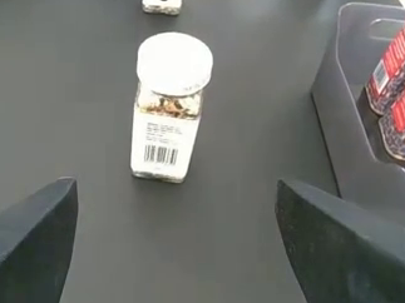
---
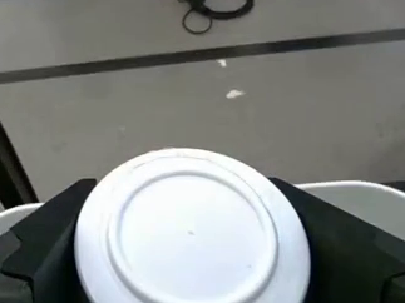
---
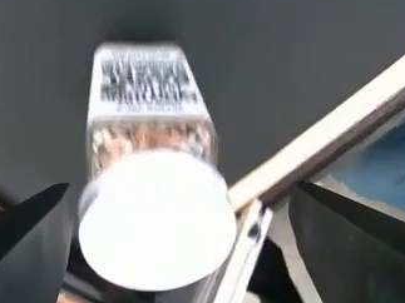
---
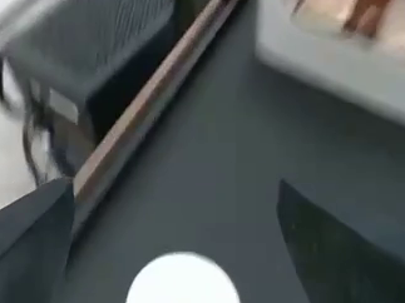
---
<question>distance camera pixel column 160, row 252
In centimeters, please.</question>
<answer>28.3 cm</answer>
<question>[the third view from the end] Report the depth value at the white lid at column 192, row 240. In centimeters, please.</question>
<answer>8.4 cm</answer>
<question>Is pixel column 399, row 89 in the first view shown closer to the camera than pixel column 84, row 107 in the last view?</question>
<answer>yes</answer>
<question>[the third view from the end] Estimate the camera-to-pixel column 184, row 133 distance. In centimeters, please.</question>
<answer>136.3 cm</answer>
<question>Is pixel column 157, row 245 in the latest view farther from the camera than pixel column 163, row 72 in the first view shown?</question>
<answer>yes</answer>
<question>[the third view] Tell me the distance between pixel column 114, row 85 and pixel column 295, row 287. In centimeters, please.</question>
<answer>21.4 cm</answer>
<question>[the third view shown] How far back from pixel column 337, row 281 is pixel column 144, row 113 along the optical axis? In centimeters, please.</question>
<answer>3.9 cm</answer>
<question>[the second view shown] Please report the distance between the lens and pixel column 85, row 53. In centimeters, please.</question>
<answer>162.5 cm</answer>
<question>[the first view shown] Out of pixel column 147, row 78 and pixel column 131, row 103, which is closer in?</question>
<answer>pixel column 147, row 78</answer>
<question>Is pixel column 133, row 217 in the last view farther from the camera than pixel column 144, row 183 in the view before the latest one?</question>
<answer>yes</answer>
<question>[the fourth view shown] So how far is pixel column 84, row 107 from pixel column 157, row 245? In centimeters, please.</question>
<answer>49.3 cm</answer>
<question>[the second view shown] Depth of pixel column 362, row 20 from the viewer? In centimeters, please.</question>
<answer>175.4 cm</answer>
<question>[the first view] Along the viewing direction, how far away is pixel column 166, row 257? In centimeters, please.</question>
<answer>27.6 cm</answer>
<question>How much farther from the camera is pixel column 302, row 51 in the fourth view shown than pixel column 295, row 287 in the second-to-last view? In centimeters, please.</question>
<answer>6.3 cm</answer>
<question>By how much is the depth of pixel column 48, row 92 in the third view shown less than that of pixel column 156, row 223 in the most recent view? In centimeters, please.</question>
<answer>9.8 cm</answer>
